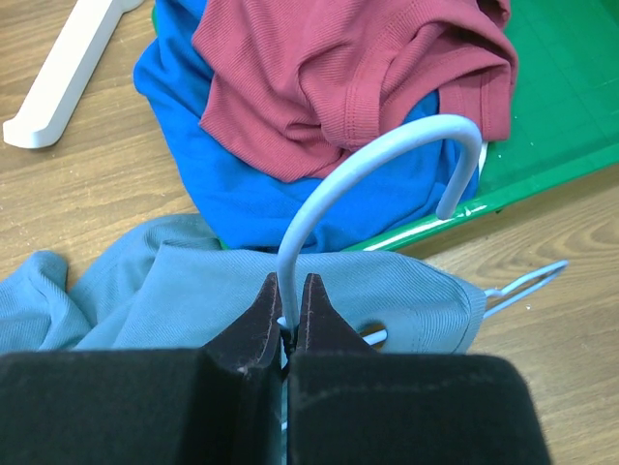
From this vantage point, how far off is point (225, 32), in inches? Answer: about 9.8 inches
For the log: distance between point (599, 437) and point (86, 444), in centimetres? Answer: about 31.8 centimetres
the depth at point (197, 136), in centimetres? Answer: about 24.6 centimetres
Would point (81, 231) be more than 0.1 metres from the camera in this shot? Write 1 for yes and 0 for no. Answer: 1
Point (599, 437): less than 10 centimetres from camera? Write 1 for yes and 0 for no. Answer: 0
